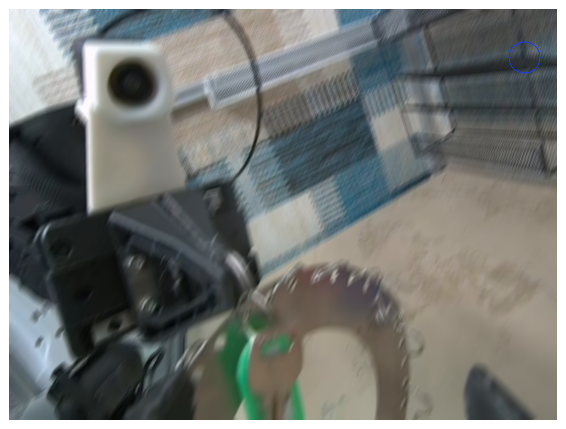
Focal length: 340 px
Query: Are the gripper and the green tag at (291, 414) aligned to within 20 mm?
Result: No
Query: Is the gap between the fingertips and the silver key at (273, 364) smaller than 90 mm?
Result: Yes
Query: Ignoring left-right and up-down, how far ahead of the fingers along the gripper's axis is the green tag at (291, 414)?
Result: 17 mm
